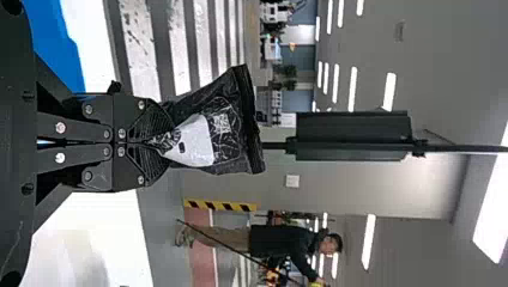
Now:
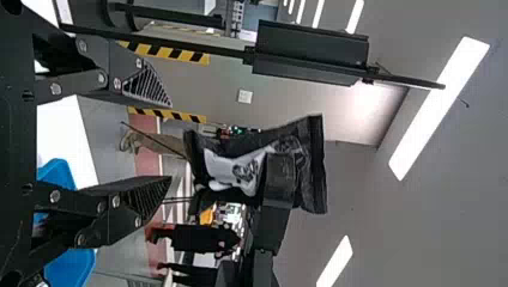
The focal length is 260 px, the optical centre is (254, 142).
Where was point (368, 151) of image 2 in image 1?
[443, 225]
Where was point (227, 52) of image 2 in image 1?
[269, 145]
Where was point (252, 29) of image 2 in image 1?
[292, 112]
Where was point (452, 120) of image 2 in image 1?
out of view
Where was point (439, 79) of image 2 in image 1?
[502, 142]
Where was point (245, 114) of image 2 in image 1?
[295, 198]
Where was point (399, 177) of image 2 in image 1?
[494, 259]
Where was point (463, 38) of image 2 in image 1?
out of view
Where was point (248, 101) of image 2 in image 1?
[296, 184]
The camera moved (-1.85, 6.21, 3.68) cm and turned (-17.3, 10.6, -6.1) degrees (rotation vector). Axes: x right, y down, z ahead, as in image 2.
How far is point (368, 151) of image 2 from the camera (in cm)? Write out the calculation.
Match in image 1: (443, 225)
Lens distortion: small
With the camera's turn undone = (443, 225) rotated by (17.3, -10.6, 6.1) degrees = (366, 154)
Disparity in y = 154 - 151 = 3 px, too small to triangulate
Depth ≈ 308.3 cm
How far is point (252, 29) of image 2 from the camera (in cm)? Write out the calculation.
Match in image 1: (292, 112)
Lens distortion: small
With the camera's turn undone = (292, 112) rotated by (17.3, -10.6, 6.1) degrees = (252, 30)
Disparity in y = 30 - 29 = 1 px, too small to triangulate
Depth ≈ 1239.8 cm
